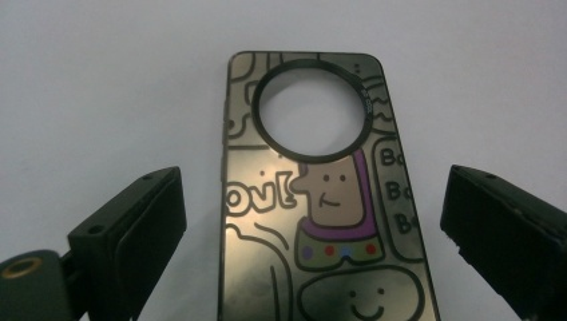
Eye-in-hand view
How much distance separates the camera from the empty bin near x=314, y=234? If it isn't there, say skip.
skip
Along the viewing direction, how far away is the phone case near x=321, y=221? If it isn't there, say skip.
4.5 inches.
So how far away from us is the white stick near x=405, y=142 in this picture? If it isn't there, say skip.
skip
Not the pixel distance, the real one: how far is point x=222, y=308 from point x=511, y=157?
6.1 inches.
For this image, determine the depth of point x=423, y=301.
4.1 inches.
